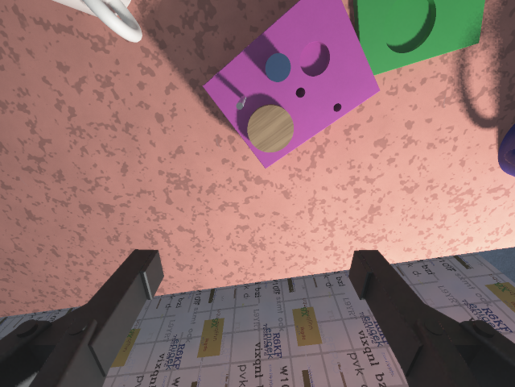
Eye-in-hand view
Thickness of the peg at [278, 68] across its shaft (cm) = 1.9 cm
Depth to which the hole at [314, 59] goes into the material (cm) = 0.6 cm
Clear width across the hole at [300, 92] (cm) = 0.8 cm
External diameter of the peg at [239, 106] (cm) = 0.4 cm
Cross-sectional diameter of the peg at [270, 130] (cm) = 4.1 cm
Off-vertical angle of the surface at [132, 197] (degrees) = 90 degrees
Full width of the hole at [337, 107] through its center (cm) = 0.7 cm
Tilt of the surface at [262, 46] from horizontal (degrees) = 0 degrees
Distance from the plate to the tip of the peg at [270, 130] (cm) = 0.8 cm
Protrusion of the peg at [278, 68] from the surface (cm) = 1.6 cm
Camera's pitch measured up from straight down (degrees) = 28 degrees
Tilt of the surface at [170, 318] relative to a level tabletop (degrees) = 90 degrees
